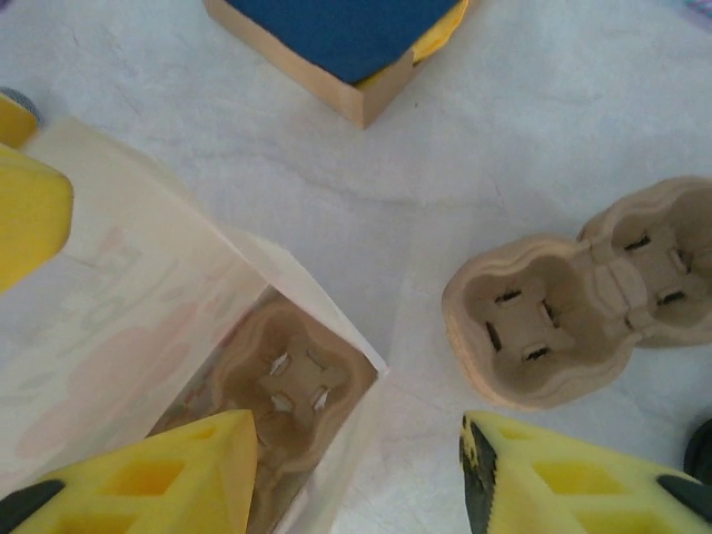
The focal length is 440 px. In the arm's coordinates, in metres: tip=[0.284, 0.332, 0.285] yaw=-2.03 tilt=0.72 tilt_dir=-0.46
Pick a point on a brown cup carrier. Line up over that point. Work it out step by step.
Brown cup carrier: pixel (283, 383)
Going straight down, the gripper lands at: (358, 399)
Gap right in the image: about -0.056 m
Gap up in the image: about 0.011 m
Image right, in the arm's axes = (cos(yaw), sin(yaw)) = (cos(-2.03), sin(-2.03)) = (-0.443, -0.896)
Image up, in the arm's axes = (-sin(yaw), cos(yaw)) = (0.896, -0.443)
Move = gap right * image right + gap up * image up = -0.056 * (-0.443, -0.896) + 0.011 * (0.896, -0.443) = (0.035, 0.045) m
Target = tip + move = (0.284, 0.332) + (0.035, 0.045) = (0.319, 0.377) m
Length of the move = sqrt(0.035^2 + 0.045^2) = 0.057 m
Lined up before the move (within 0.02 m)? 0.057 >= 0.02, so no
